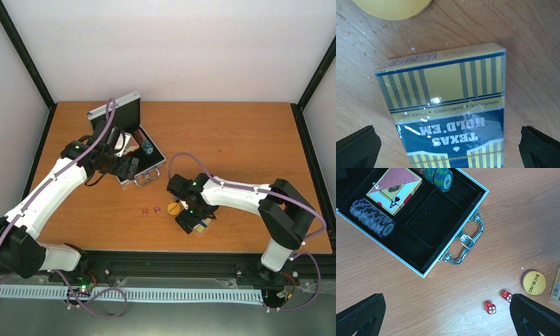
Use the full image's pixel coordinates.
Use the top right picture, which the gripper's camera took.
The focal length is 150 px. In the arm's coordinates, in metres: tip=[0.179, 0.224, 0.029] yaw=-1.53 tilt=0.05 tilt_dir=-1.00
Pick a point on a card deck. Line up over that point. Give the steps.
Card deck: at (445, 103)
Spot straight below the gripper: (448, 133)
Error right in the image ~ -0.002 m
Error up in the image ~ 0.024 m
Image right, in the arm's axes = (cos(yaw), sin(yaw)) = (cos(-1.53), sin(-1.53)) = (0.041, -0.999)
Image up, in the arm's axes = (-sin(yaw), cos(yaw)) = (0.999, 0.041)
Move = error right * image right + error up * image up = -0.002 * (0.041, -0.999) + 0.024 * (0.999, 0.041) = (0.024, 0.003) m
Target = tip + move = (0.179, 0.224) + (0.024, 0.003) = (0.203, 0.227) m
Length of the move = sqrt(0.024**2 + 0.003**2) = 0.024 m
Lined up already (within 0.02 m)? 0.024 >= 0.02, so no
